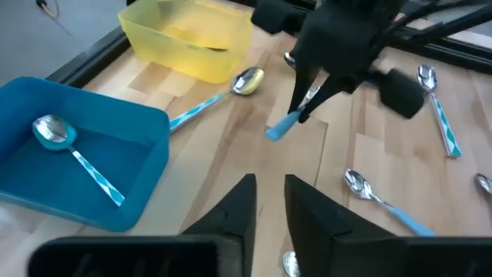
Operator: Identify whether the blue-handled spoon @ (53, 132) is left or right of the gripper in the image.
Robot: My answer: left.
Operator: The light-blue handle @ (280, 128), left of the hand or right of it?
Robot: Right!
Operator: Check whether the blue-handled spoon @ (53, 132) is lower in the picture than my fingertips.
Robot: No.
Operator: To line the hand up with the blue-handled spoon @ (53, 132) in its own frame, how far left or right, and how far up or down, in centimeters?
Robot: It's 24.1 cm to the left and 3.5 cm down.
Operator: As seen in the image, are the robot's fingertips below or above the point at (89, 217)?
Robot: In the image, the robot's fingertips are above the point at (89, 217).
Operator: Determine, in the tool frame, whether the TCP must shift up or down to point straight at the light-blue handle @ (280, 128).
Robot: In the end effector's frame, pointing straight at the light-blue handle @ (280, 128) requires the gripper to move down.
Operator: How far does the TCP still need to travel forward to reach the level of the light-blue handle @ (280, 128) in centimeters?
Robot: About 16.1 cm along the axis.
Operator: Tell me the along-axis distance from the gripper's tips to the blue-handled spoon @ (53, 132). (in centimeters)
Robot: The blue-handled spoon @ (53, 132): 18.0 cm.
